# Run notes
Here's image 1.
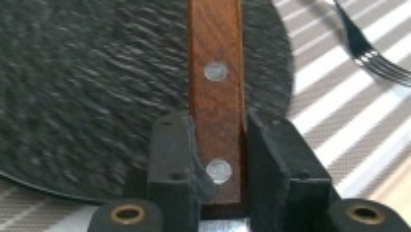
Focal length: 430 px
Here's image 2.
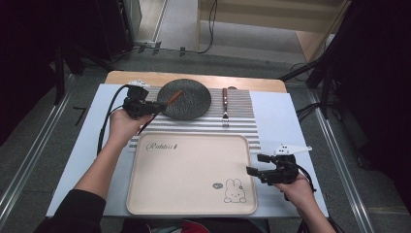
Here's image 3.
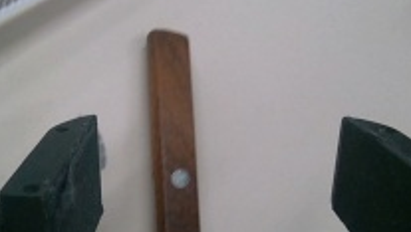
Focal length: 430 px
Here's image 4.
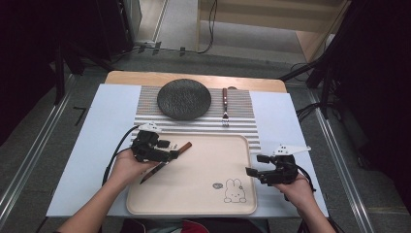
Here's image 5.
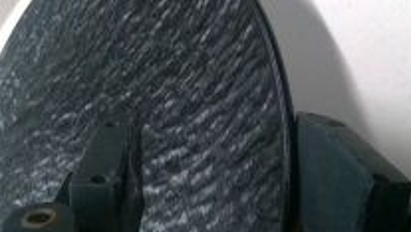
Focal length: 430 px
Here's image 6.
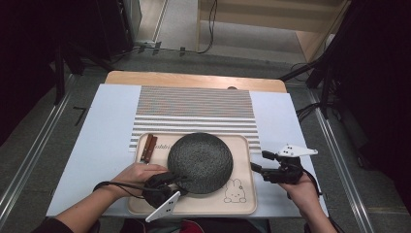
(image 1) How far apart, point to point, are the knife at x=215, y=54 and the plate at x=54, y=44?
~14.9 centimeters
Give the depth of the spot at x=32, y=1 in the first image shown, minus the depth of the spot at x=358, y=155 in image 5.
15.9 centimeters
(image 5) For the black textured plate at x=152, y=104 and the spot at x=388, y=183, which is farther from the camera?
the black textured plate at x=152, y=104
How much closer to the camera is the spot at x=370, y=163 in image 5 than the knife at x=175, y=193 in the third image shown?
6.0 centimeters
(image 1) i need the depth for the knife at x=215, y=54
~10.3 centimeters
